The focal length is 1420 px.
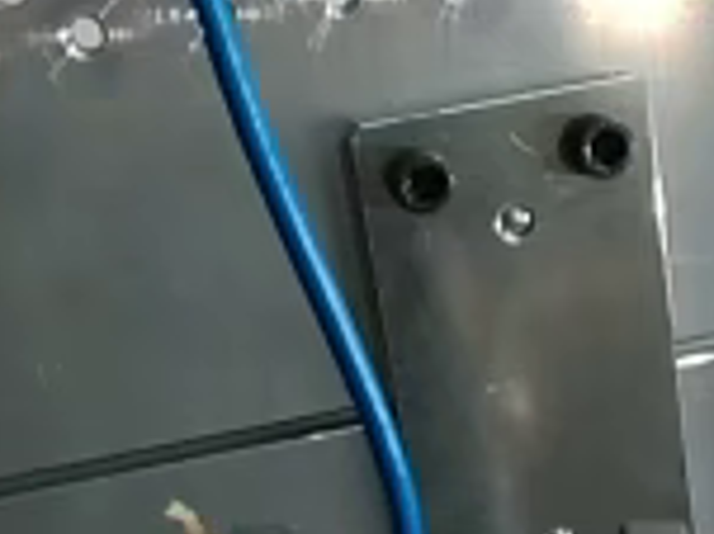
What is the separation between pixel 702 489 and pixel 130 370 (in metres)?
0.105

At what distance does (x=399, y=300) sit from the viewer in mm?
236

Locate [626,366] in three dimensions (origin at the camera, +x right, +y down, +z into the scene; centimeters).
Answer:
(4.6, 1.7, 24.2)

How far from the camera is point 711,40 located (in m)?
0.238

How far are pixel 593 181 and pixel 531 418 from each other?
0.137ft

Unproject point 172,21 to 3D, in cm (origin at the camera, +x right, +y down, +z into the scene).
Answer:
(-2.8, -3.8, 22.7)

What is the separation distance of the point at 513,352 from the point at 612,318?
1.8 cm

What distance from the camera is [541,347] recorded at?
240mm

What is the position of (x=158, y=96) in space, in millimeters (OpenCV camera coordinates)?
(-31, -26, 229)

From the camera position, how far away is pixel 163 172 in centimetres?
23.2

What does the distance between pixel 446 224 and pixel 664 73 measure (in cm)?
4.5

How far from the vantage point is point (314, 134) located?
233 mm

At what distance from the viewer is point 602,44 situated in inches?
9.30

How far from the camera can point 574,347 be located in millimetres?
241

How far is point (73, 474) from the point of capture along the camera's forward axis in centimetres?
24.2

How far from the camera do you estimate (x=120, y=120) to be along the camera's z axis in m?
0.229

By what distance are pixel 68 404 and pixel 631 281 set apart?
0.316 ft

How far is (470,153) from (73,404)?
0.254 feet
